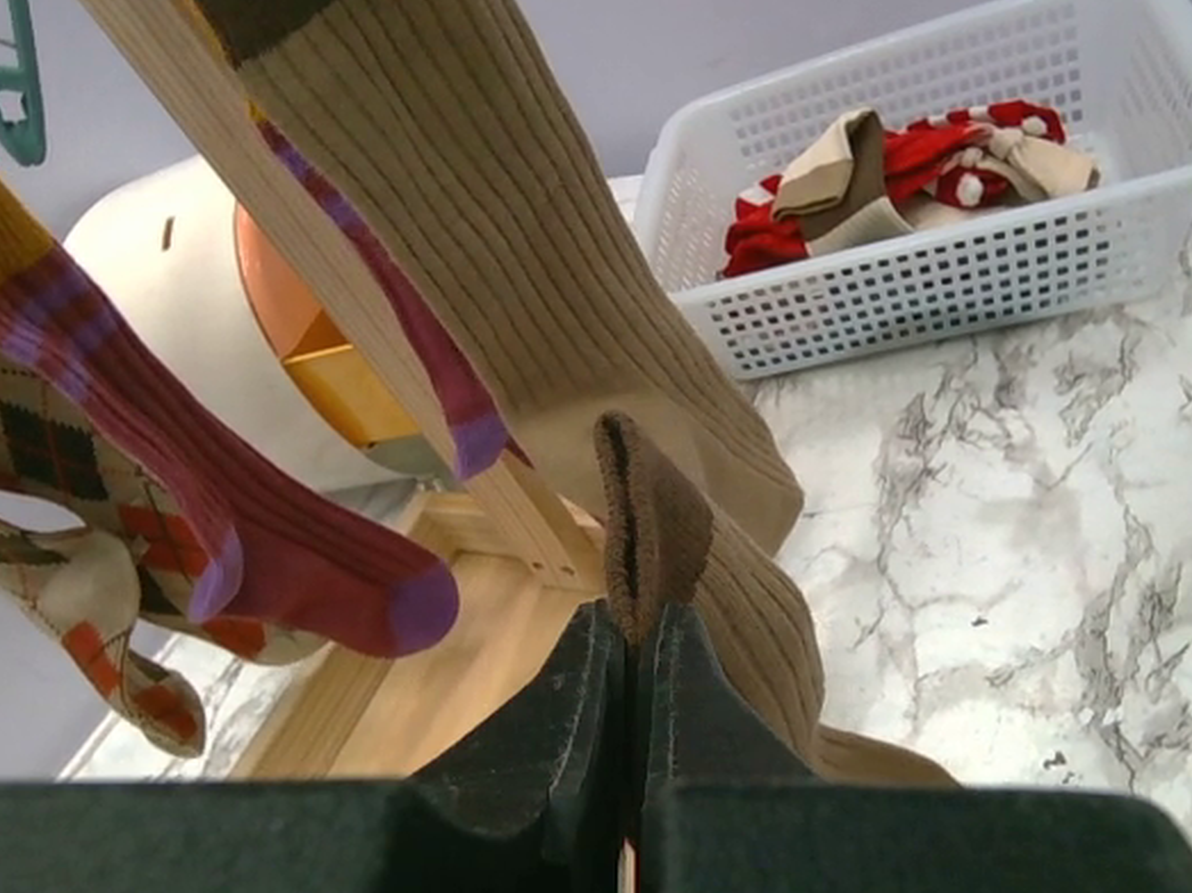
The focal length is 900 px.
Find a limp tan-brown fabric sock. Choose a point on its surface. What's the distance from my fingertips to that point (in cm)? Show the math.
Where the fingertips would meet: pixel (643, 627), depth ≈ 14.9 cm
Limp tan-brown fabric sock: pixel (399, 71), depth ≈ 17.7 cm
Forward = object depth - fingertip depth = 17.7 - 14.9 = 2.8 cm
Right of the fingertips ≈ -5.0 cm
Down from the fingertips ≈ -10.7 cm
Distance = √(forward² + right² + down²) = √(2.8² + (-5.0)² + (-10.7)²) = 12.1 cm
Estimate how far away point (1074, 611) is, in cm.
42.6
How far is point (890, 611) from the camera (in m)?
0.463
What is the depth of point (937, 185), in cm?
59.4
